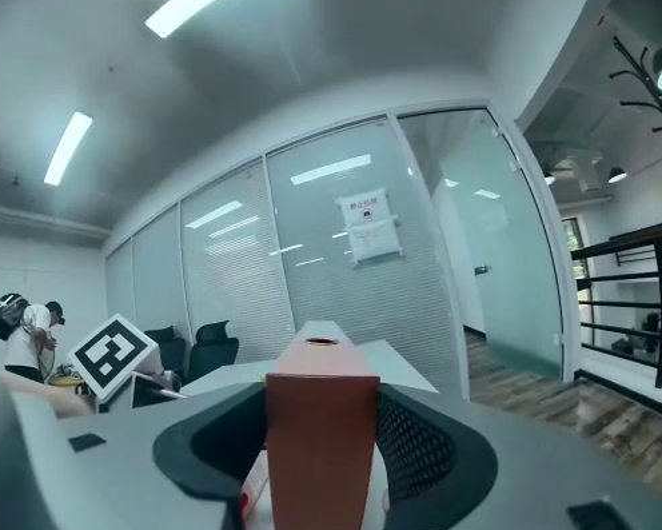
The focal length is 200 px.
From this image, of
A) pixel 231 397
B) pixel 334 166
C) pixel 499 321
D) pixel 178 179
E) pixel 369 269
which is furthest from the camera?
pixel 178 179

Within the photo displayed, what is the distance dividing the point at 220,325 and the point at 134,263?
1967 mm

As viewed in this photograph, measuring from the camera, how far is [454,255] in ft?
7.04

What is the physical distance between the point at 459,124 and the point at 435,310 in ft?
5.20

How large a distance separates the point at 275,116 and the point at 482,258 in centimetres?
247.9

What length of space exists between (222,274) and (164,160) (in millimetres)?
1952

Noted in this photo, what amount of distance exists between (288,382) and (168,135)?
304.9 centimetres

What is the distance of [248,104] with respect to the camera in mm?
1723

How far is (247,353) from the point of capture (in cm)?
145.6

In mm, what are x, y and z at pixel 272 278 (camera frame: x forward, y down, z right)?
(1488, 98, -440)

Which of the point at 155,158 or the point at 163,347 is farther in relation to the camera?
the point at 155,158

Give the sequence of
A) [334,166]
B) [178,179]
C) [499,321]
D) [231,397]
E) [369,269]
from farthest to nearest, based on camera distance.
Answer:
[178,179] → [499,321] → [334,166] → [369,269] → [231,397]

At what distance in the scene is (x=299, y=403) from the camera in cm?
7.7

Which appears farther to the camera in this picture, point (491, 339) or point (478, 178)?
point (491, 339)

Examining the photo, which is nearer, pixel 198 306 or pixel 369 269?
pixel 369 269

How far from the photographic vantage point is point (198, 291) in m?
1.65

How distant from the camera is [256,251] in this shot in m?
1.55

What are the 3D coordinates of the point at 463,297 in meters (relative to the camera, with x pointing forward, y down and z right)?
(2.151, 0.351, 1.580)

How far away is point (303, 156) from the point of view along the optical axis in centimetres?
157.8

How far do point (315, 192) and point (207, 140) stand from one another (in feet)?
5.16

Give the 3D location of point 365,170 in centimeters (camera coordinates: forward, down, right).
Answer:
(144.8, -70.9, 25.6)

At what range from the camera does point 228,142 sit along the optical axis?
179.7cm

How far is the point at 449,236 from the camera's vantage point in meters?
2.17
